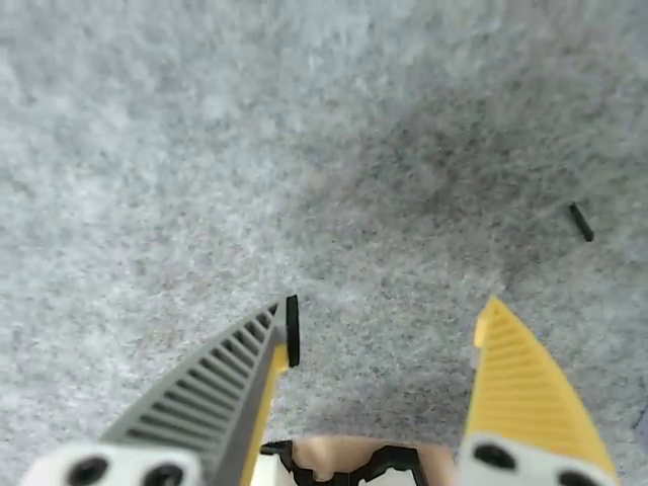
Operator: Give the depth of the counter at [203, 122] relative to the camera.
Robot: Roughly 10.2 cm.
Operator: Need depth of point [303, 154] from the camera.
Robot: Roughly 10.7 cm.
Operator: From where the camera is, is point [613, 430] the more distant one compared to point [299, 244]? Return a boolean.
Robot: True
Operator: In three-dimensional space, how far apart are point [303, 154] and the counter at [203, 122]?
Robot: Roughly 2.3 cm.
